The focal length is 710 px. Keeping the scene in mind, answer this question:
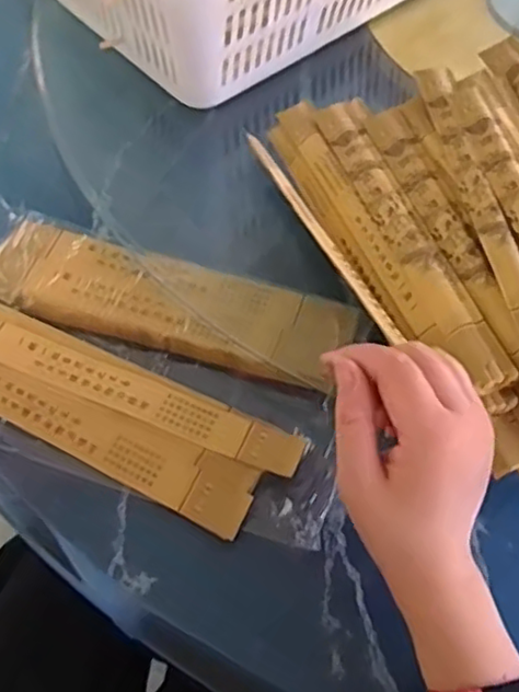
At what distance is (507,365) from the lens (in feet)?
1.390

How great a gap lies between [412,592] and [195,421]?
7.18 inches

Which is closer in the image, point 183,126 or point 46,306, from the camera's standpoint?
point 46,306

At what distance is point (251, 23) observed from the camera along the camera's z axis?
0.537 m

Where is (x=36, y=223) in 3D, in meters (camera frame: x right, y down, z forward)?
(-0.166, -0.091, 0.538)

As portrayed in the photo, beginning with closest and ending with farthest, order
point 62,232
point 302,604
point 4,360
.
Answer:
point 302,604 < point 4,360 < point 62,232

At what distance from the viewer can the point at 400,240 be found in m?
0.480

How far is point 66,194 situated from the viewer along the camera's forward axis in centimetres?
59.6

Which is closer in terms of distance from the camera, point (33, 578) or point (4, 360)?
point (4, 360)

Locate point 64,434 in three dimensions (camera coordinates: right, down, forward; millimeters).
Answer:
(-127, 58, 460)

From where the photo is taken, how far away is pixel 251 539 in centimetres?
43.6

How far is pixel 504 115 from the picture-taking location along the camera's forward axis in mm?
506

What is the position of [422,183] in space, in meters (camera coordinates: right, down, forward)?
(0.112, -0.111, 0.498)

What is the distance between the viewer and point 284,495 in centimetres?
44.4

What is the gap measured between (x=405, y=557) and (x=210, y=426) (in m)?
0.165

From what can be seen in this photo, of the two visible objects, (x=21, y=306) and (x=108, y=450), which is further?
(x=21, y=306)

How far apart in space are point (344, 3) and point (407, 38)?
82 mm

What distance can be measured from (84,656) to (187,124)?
48.4 cm

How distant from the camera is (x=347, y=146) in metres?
0.528

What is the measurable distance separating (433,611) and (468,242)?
9.47 inches

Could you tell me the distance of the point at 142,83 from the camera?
0.629 m

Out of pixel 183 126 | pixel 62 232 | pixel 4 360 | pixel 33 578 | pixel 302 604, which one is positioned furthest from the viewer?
pixel 33 578

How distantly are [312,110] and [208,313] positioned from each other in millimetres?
181
